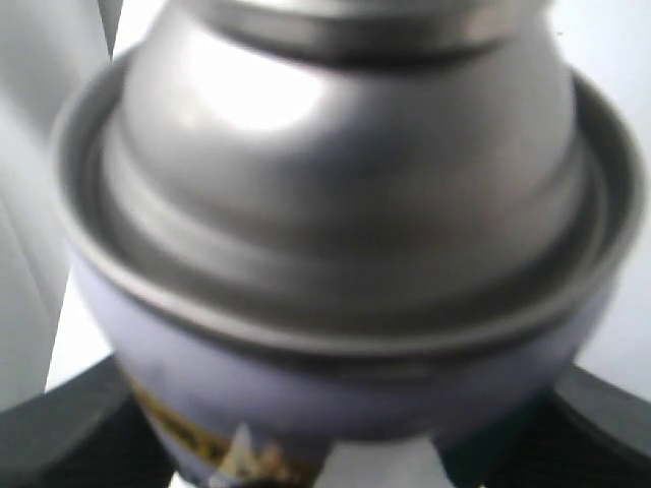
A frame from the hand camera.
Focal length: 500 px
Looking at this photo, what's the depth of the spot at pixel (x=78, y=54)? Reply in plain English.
Close to 62.9 centimeters.

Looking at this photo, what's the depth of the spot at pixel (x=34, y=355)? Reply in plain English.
Close to 80.3 centimeters.

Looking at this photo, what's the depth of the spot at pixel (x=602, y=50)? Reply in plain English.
Close to 16.3 centimeters.

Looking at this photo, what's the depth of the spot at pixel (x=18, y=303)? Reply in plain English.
Close to 74.3 centimeters.

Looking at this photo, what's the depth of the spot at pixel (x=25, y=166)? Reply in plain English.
Close to 65.4 centimeters.

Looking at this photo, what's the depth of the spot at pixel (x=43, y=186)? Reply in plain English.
Close to 67.7 centimeters.

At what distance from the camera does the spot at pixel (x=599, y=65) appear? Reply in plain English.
Estimated at 16.4 centimeters.

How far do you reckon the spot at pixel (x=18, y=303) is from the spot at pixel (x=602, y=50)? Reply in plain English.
Best guess: 81.0 centimeters.

